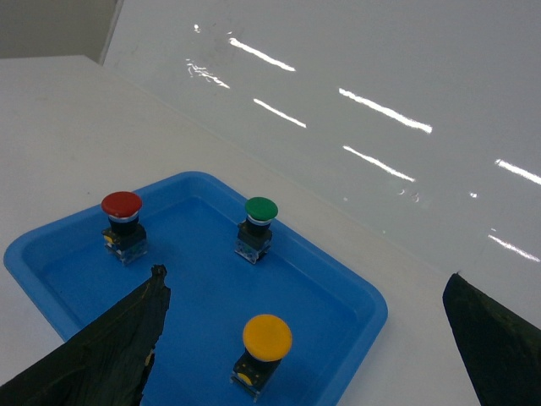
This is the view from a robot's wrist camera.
Considering only the image's vertical axis, the way the red button at (119, 203) lies from the yellow button at (267, 338) is up.
Distance to the camera of the yellow button at (267, 338), compared with the shallow blue tray at (333, 310): closer.
In this picture, the green button at (262, 209) is positioned, with respect to the red button at (119, 203), to the right.
The photo shows the yellow button at (267, 338), relative to the red button at (119, 203), on the right.
